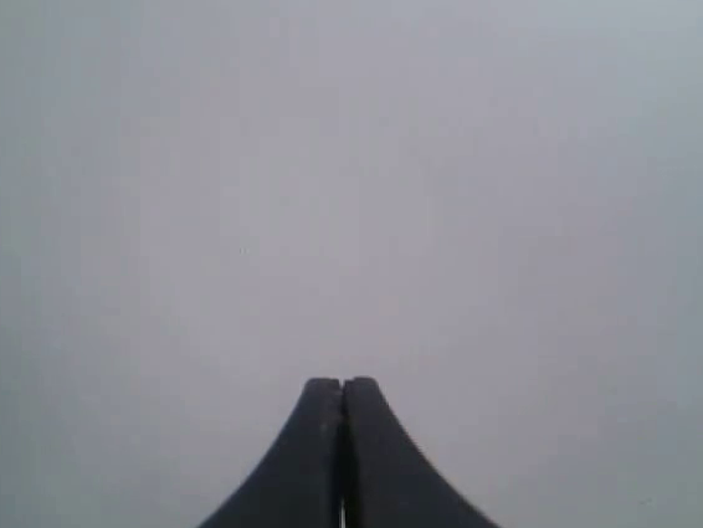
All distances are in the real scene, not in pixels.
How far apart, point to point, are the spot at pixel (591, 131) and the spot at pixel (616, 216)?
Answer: Estimated: 9.0 centimeters.
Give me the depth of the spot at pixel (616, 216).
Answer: It's 62.8 centimeters away.
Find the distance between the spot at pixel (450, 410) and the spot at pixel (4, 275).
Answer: About 49.7 centimeters.
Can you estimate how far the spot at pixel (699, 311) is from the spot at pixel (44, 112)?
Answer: The distance is about 69.0 centimeters.
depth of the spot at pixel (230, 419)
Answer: The depth is 68.0 centimeters.
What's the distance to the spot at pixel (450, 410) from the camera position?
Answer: Roughly 66.2 centimeters from the viewpoint.
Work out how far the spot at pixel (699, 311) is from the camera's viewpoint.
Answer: The depth is 62.8 centimeters.
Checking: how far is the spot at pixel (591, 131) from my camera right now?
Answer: It's roughly 62.3 centimeters from the lens.
